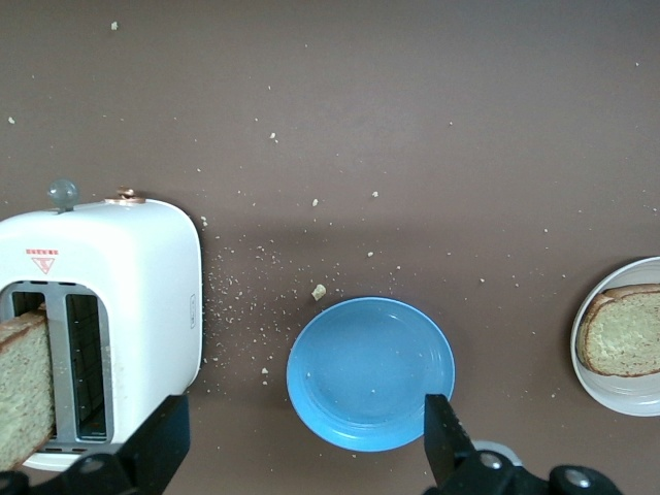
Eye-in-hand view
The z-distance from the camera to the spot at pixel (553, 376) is 49.8 cm.
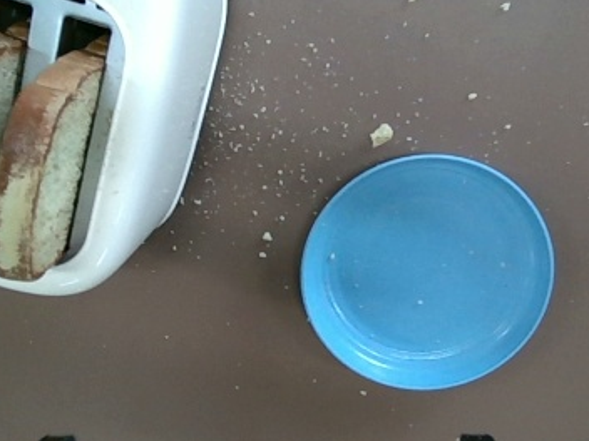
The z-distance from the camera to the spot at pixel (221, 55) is 48.9 cm.
